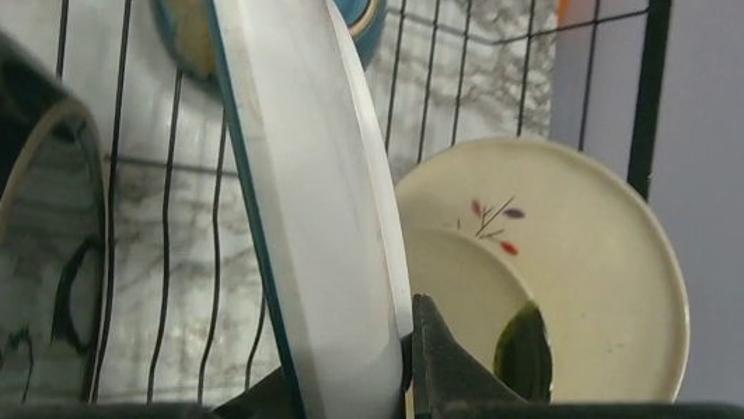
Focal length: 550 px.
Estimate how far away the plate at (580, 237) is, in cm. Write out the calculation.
Physical size ~ 17.7 cm
Opposite edges: (463, 144), (677, 391)
Size in the image = sqrt((677 - 463)**2 + (391 - 144)**2) = 327 px
Distance = focal length * physical size / size in the image = 550 * 17.7 / 327 = 29.8 cm
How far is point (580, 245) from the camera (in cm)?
30.3
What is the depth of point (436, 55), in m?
0.398
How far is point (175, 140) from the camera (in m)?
0.301
